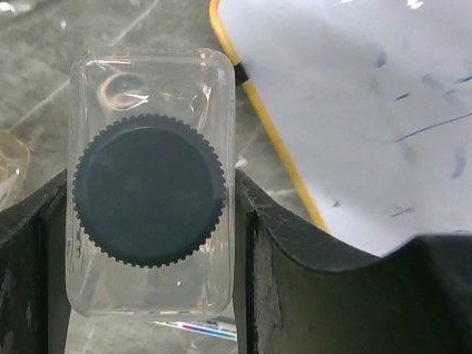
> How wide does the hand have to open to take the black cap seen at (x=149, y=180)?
I'd put it at 3.5 centimetres.
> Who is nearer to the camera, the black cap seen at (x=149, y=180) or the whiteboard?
Going with the black cap.
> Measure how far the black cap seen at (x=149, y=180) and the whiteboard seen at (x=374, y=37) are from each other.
About 21.5 centimetres, straight-line.
